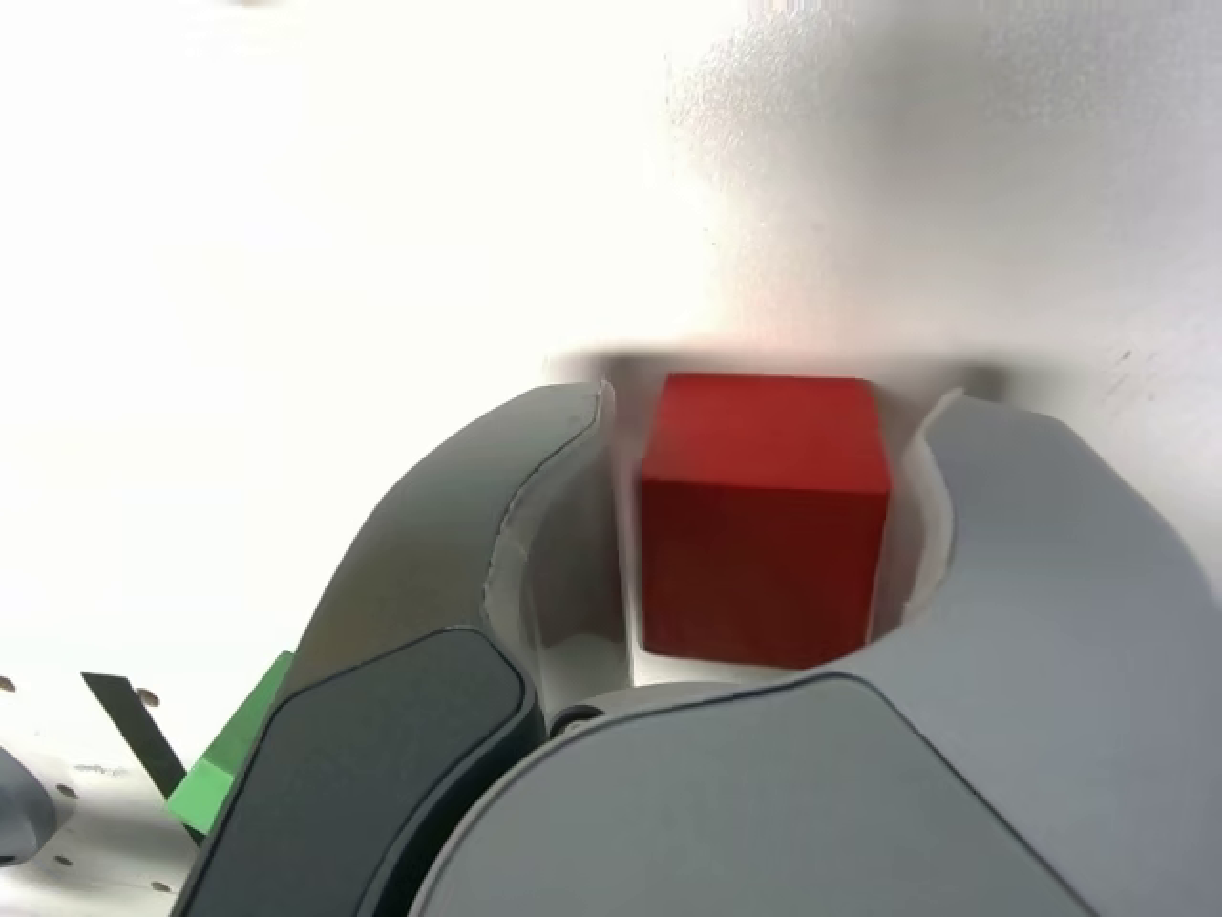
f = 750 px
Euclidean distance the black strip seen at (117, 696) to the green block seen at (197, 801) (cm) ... 8.1
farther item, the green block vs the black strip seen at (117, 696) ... black strip
